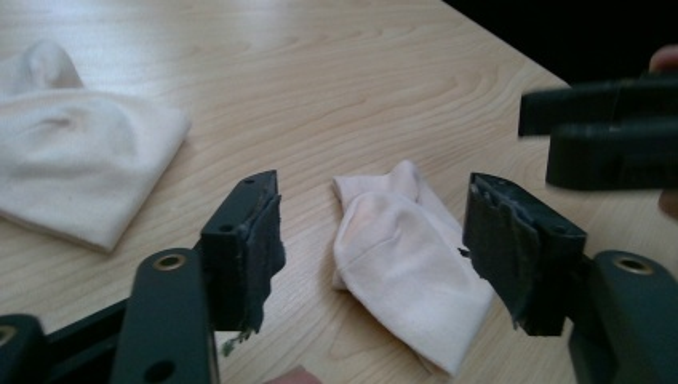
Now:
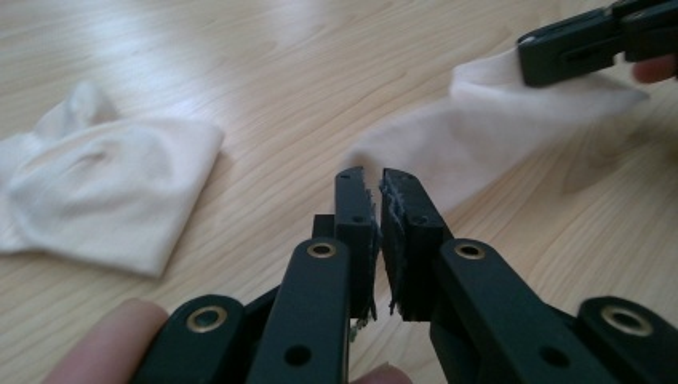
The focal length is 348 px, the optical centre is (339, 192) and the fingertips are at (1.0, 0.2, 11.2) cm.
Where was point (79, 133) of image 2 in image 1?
[36, 93]
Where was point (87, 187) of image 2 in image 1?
[47, 150]
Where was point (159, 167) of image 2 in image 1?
[124, 144]
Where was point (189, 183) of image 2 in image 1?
[153, 165]
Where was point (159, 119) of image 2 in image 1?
[126, 95]
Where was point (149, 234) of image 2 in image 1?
[106, 207]
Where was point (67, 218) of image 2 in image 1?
[20, 178]
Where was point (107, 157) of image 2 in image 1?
[72, 125]
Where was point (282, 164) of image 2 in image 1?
[243, 162]
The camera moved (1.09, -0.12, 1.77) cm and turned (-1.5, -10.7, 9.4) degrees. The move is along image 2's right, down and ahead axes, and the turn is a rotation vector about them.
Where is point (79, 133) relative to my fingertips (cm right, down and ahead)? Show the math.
Match in image 1: (36, 93)
Lens distortion: small
Without the rotation = (36, 93) rotated by (1.5, 10.7, -9.4) degrees = (123, 136)
Parallax in x = 123 − 79 = 44 px
Pixels from centre = 123 − 339 = -216 px
Depth = (focal length × move right − pixels from centre × move ahead) ÷ parallax = (348 × 1.09 − (-216) × 1.77) ÷ 44 = (379.32 − (-382.32)) ÷ 44 = 761.64 ÷ 44 = 17.3 cm
Right of the camera ≈ -13.1 cm
Down from the camera ≈ -2.9 cm
Offset = (right, down, depth) − fingertips = (-13.1, -2.9, 17.3) − (1.0, 0.2, 11.2) = (-14.1, -3.1, 6.1) cm
Between the fingers? no
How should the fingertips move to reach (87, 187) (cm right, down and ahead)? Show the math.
Match in image 1: (47, 150)
Lens distortion: small
Without the rotation = (47, 150) rotated by (1.5, 10.7, -9.4) degrees = (140, 184)
Parallax in x = 140 − 87 = 53 px
Pixels from centre = 140 − 339 = -199 px
Depth = (focal length × move right − pixels from centre × move ahead) ÷ parallax = (348 × 1.09 − (-199) × 1.77) ÷ 53 = (379.32 − (-352.23)) ÷ 53 = 731.55 ÷ 53 = 13.8 cm
Right of the camera = (x − centre x) × depth ÷ focal length = (87 − 339) × 13.8 ÷ 348 = -10.0 cm
Down from the camera = (y − centre y) × depth ÷ focal length = (187 − 192) × 13.8 ÷ 348 = -0.2 cm
Offset = (right, down, depth) − fingertips = (-10.0, -0.2, 13.8) − (1.0, 0.2, 11.2) = (-11.0, -0.4, 2.6) cm
Between the fingers? no
